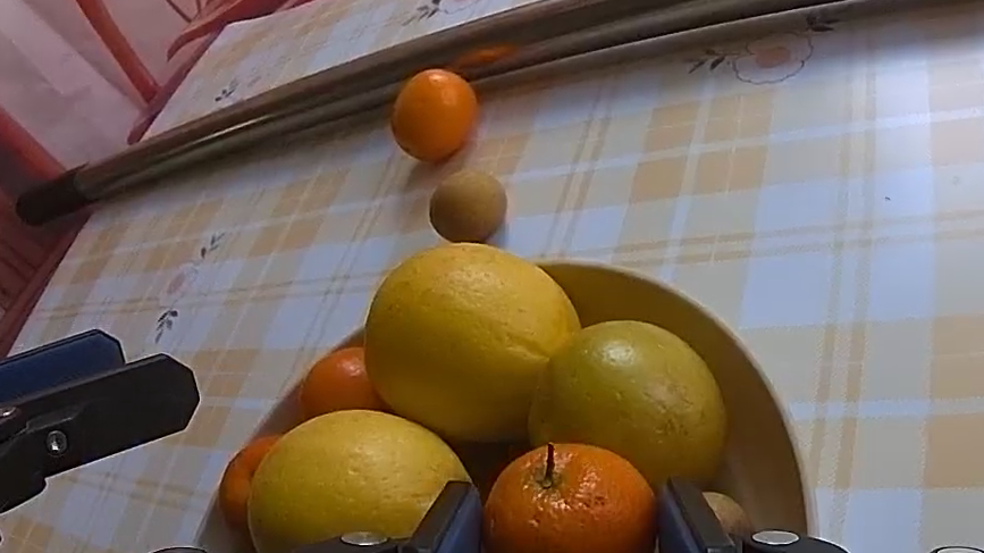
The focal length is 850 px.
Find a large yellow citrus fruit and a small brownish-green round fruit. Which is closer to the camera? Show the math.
Large yellow citrus fruit: at (337, 474), depth: about 19.8 cm
Small brownish-green round fruit: at (470, 202), depth: about 30.4 cm
Depths: 19.8 < 30.4
Closer to the camera: large yellow citrus fruit
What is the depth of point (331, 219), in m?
0.381
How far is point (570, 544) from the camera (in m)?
0.132
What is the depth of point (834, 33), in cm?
29.5
